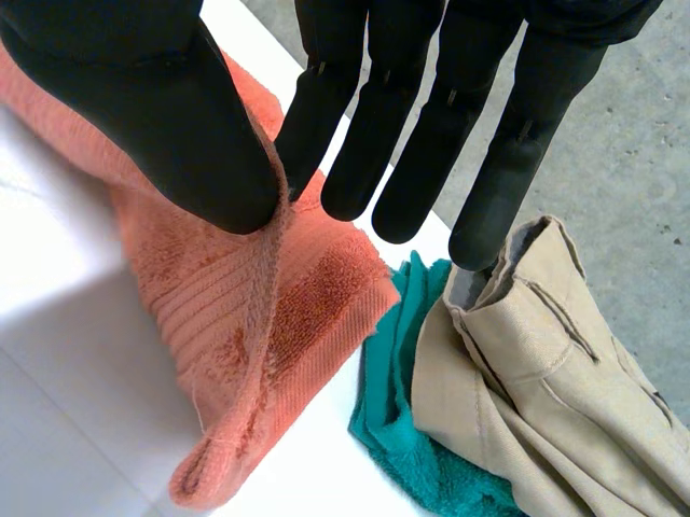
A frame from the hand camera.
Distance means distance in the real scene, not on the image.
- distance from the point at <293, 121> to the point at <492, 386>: 0.158 meters.
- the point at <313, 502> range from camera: 0.178 meters.
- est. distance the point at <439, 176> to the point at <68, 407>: 0.141 meters.
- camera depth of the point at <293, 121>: 0.130 meters.
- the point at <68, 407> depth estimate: 0.138 meters.
